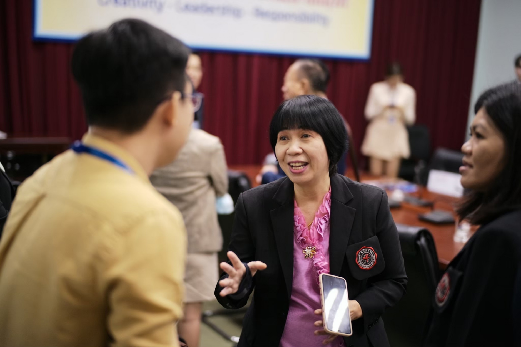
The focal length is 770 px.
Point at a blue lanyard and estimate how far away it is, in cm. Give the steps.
Position in the image: (100, 155)
Endpoints: (73, 144), (133, 172)
Size in pixels = √((133 − 73)² + (172 − 144)²) = 66 px
True size ≈ 13.2 cm
Depth = focal length × true size / size in pixels = 770 × 13.2 / 66 = 154.0 cm
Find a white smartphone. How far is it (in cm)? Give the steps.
Position in the image: (335, 305)
Endpoints: (330, 274), (340, 334)
Size in pixels = √((340 − 330)² + (334 − 274)²) = 61 px
True size ≈ 15.1 cm
Depth = focal length × true size / size in pixels = 770 × 15.1 / 61 = 190.6 cm
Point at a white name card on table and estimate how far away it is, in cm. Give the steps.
Position in the image: (445, 183)
Endpoints: (429, 178), (462, 189)
Size in pixels = √((462 − 429)² + (189 − 178)²) = 35 px
True size ≈ 17.1 cm
Depth = focal length × true size / size in pixels = 770 × 17.1 / 35 = 376.2 cm
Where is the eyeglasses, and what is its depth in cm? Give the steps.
Position in the image: (191, 97)
Endpoints: (160, 100), (202, 100)
Size in pixels = 202 − 160 = 42 px
True size ≈ 9.9 cm
Depth = focal length × true size / size in pixels = 770 × 9.9 / 42 = 181.5 cm
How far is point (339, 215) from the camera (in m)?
2.05
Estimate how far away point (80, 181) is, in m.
1.52
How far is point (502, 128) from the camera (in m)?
1.81
